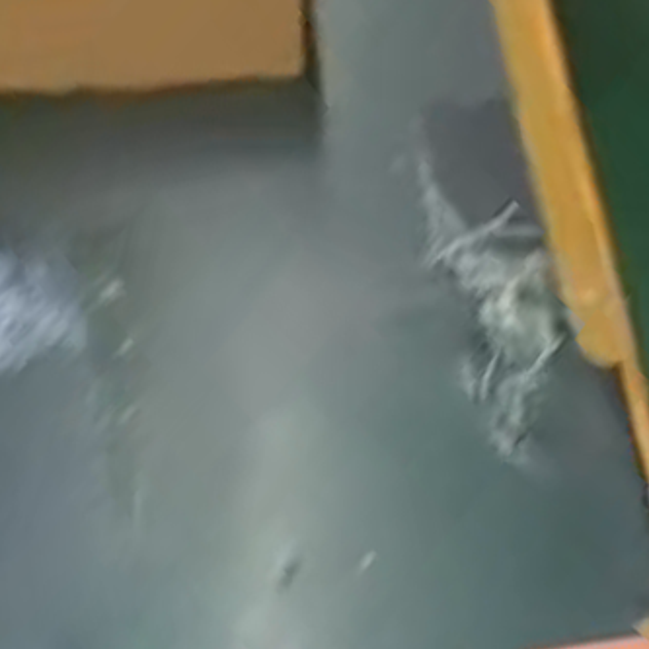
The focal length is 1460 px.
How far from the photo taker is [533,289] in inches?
22.18

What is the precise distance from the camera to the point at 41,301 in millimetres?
566

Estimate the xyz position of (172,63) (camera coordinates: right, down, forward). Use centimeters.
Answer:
(-6.6, -11.5, 64.5)

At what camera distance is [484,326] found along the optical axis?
55.7 centimetres

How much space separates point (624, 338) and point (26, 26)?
28.9 centimetres

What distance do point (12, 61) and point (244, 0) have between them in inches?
4.23

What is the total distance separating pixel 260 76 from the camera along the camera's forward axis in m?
0.643

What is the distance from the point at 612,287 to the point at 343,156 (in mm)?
134

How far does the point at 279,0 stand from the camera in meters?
0.621

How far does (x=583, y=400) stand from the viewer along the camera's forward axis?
1.740ft

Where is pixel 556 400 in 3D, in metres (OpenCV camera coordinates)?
(0.084, 0.028, 0.529)

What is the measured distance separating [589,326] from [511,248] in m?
0.047

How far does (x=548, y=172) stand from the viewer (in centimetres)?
63.8

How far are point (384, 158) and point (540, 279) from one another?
0.294ft

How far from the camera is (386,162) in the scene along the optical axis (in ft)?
1.996

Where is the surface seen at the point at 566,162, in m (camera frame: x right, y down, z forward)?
(0.106, -0.071, 0.634)

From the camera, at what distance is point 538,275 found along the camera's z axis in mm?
567

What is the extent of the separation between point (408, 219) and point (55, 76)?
17.2 centimetres
